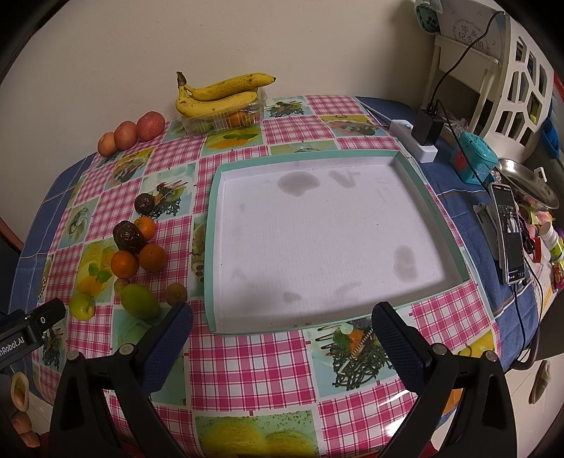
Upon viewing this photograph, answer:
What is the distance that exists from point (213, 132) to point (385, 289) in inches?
16.73

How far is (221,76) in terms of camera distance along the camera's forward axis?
1.339 feet

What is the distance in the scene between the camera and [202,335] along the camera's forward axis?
20.2cm

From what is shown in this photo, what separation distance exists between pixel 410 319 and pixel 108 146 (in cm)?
72.8

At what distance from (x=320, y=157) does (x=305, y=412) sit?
1.051 feet

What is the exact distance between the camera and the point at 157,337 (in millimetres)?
70

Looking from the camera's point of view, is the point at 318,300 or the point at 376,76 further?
the point at 376,76

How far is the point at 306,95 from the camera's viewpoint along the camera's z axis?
47.0 centimetres

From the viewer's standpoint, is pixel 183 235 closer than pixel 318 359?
No

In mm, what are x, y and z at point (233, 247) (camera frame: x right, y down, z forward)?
(-56, 6, 252)

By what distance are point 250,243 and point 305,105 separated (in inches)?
15.55

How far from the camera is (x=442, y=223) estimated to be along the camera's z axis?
224 mm

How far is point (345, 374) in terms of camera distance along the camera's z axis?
171 millimetres

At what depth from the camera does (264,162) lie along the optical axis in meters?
0.30

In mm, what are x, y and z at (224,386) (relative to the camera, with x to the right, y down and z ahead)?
(-55, 140, 171)

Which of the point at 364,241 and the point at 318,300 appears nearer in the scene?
the point at 318,300

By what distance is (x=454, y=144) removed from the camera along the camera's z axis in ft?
1.21
